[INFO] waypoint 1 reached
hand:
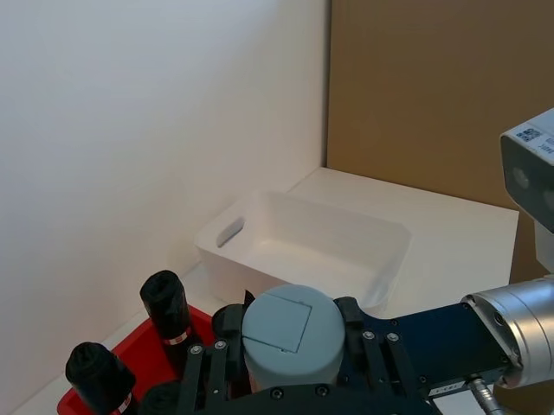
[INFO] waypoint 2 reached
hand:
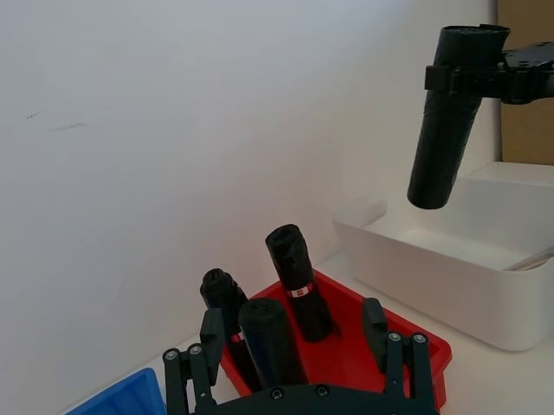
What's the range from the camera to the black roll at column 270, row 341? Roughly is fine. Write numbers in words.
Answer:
Twenty-seven centimetres
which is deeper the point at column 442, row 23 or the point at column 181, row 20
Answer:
The point at column 442, row 23
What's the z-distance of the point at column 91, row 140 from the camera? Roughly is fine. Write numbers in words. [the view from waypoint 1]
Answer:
Forty-two centimetres
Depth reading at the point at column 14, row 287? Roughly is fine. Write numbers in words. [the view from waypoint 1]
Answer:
Thirty-nine centimetres
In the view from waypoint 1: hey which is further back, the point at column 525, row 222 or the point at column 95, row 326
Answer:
The point at column 525, row 222
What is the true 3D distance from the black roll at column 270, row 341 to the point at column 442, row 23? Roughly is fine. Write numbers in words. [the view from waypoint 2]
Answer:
Seventy-two centimetres
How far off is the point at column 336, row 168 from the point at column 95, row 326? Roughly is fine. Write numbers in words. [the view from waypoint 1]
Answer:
Seventy centimetres
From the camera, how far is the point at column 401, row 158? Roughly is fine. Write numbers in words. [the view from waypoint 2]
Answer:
Sixty-nine centimetres
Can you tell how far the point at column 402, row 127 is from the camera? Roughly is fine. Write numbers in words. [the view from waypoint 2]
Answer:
Sixty-eight centimetres
